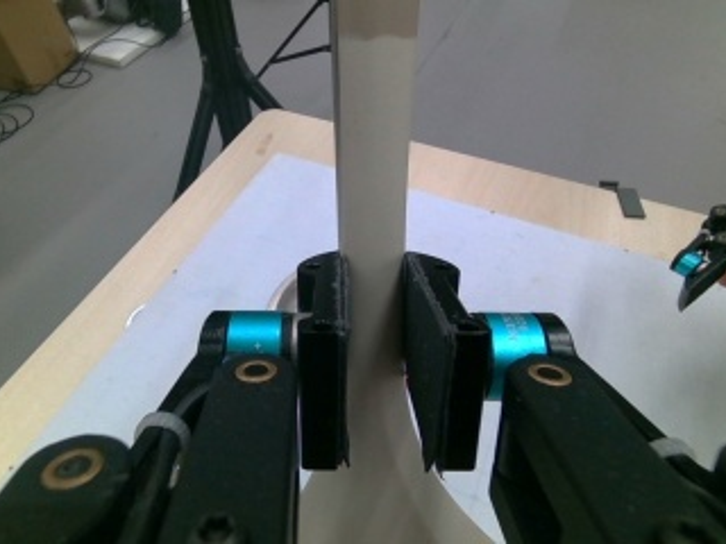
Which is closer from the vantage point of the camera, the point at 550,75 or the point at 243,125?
the point at 243,125

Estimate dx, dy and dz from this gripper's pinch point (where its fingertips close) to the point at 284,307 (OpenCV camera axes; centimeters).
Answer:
(-7.0, 2.3, 31.4)

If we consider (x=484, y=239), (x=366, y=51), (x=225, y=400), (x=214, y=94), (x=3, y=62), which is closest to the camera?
(x=225, y=400)

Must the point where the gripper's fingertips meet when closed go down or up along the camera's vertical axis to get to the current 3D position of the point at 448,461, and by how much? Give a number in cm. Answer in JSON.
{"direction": "down", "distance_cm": 2.3}

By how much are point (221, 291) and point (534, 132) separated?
1.441 meters

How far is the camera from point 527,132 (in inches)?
63.98

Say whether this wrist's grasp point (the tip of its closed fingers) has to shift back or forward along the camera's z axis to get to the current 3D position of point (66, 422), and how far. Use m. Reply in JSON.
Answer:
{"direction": "forward", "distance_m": 0.247}

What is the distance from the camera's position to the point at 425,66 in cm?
185.8

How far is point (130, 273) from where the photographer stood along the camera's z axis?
47.4 centimetres

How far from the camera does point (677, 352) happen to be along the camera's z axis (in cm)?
41.3

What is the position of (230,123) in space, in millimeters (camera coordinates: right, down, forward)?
(-377, -421, 1369)

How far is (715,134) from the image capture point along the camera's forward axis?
161.6 centimetres

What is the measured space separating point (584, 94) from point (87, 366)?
1808mm

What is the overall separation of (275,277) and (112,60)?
1859mm

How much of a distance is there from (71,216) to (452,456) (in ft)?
5.152

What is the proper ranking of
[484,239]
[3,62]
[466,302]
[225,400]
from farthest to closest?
[3,62], [484,239], [466,302], [225,400]

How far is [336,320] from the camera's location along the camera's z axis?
3.06 inches

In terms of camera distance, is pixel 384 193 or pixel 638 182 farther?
pixel 638 182

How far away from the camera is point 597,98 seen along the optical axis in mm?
1735

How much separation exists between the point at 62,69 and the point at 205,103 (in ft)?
3.229

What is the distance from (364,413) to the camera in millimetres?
107

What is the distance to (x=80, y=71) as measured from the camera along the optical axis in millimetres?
1852

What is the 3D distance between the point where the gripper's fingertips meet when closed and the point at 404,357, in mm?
15

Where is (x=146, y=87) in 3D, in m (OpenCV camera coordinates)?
(-0.815, -0.695, 1.787)

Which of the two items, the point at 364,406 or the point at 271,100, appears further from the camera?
the point at 271,100

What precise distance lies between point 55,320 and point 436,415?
4.350ft

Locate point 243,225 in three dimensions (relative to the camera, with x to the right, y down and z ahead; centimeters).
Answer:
(-12.1, -4.7, 49.3)
